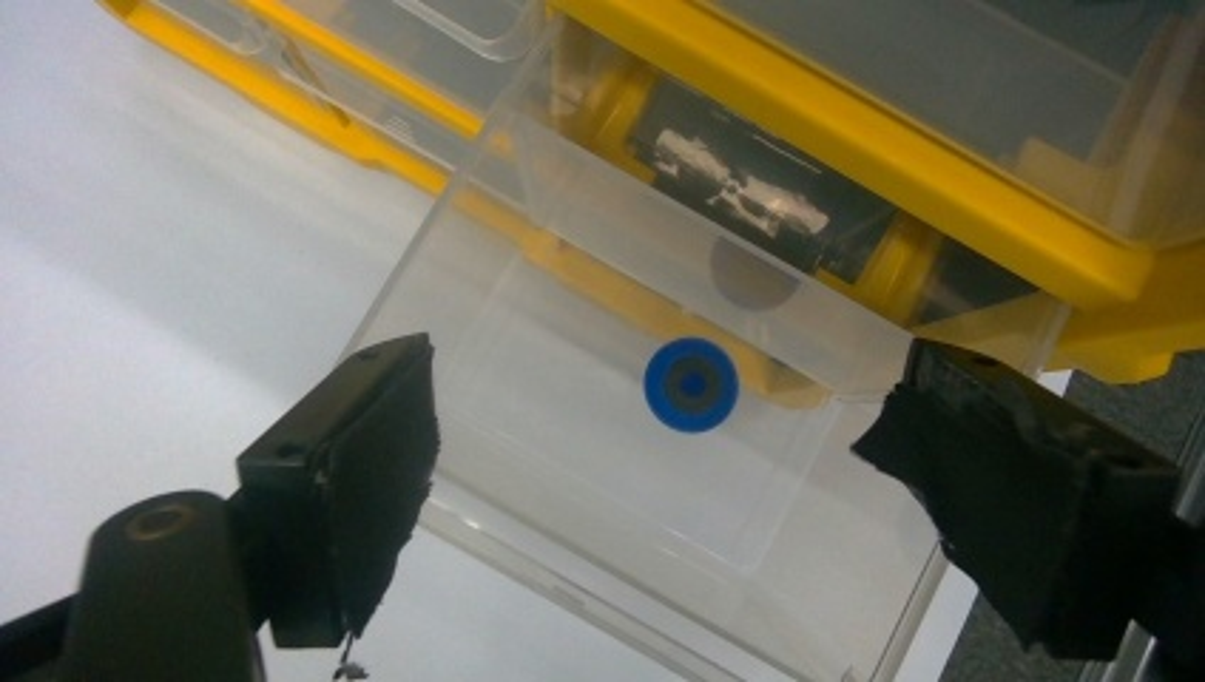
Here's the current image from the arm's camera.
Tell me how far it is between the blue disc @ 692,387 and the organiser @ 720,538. approximately 5.9 in
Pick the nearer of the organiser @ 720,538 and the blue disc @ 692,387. the blue disc
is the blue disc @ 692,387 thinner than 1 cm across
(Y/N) N
